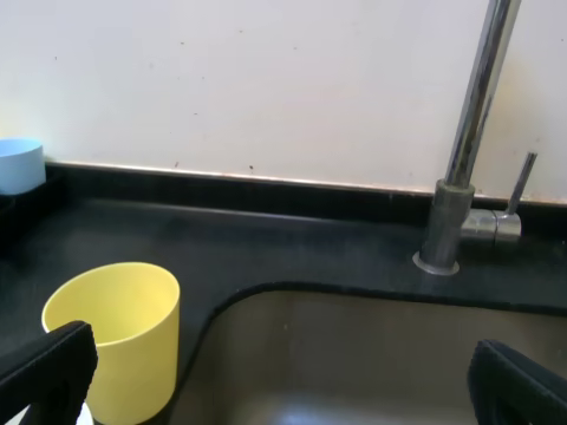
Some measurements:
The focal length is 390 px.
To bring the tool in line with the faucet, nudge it right.
